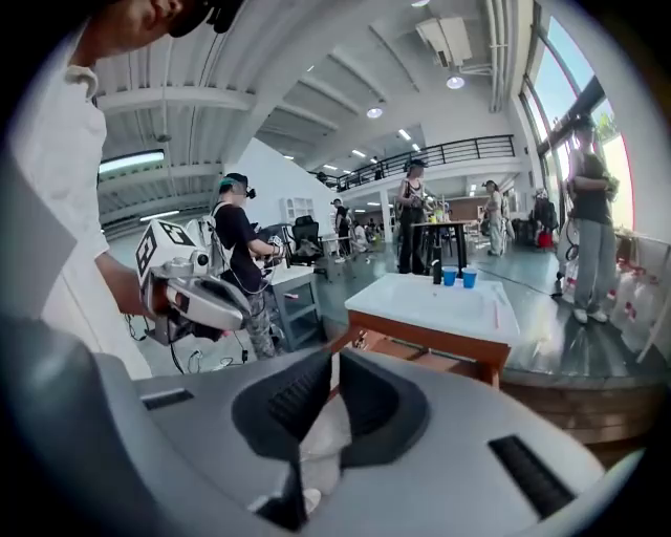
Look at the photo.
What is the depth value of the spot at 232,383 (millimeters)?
52 millimeters.
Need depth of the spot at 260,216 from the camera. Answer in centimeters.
334.5 centimeters.
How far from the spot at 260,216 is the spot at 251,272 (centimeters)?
284.6 centimeters.
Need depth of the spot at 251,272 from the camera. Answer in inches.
41.5 inches.
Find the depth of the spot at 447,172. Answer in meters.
4.264 meters.
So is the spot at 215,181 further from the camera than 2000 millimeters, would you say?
Yes.
